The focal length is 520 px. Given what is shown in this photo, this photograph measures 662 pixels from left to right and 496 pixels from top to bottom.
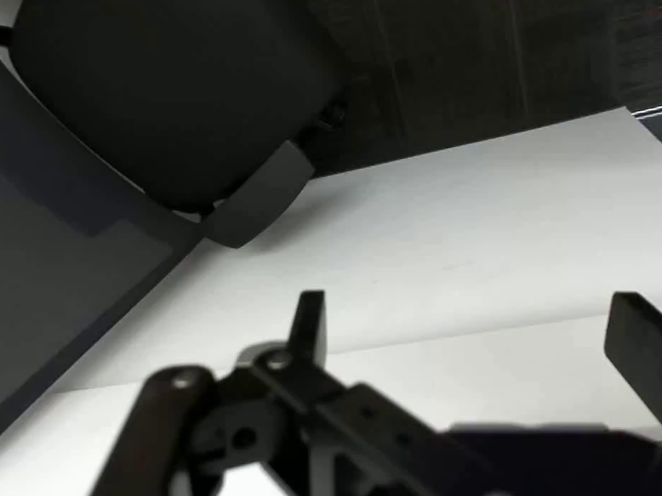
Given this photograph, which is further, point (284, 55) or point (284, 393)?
point (284, 55)

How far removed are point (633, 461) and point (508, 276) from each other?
29.35 inches

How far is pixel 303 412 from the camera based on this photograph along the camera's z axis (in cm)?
9.6

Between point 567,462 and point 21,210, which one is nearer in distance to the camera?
point 567,462

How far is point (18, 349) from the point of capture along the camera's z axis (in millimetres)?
797

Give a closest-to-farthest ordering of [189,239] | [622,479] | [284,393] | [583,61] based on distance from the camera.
1. [622,479]
2. [284,393]
3. [189,239]
4. [583,61]

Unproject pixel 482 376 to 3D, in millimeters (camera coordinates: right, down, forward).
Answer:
(184, 157, 624)

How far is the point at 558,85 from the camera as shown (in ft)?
4.296

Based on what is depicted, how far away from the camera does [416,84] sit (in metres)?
1.366

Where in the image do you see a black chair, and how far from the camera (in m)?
(19,278), 0.827 m

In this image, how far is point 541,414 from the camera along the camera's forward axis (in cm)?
55.0

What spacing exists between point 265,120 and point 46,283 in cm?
43.9

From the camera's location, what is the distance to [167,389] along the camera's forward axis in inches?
4.15

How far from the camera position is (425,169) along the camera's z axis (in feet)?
4.258

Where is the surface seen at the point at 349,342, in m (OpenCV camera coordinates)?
(0.029, 0.141, 0.776)

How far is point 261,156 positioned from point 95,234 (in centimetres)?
31.2

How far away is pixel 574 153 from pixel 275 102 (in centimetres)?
66.4

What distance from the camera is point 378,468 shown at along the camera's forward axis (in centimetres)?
7.9
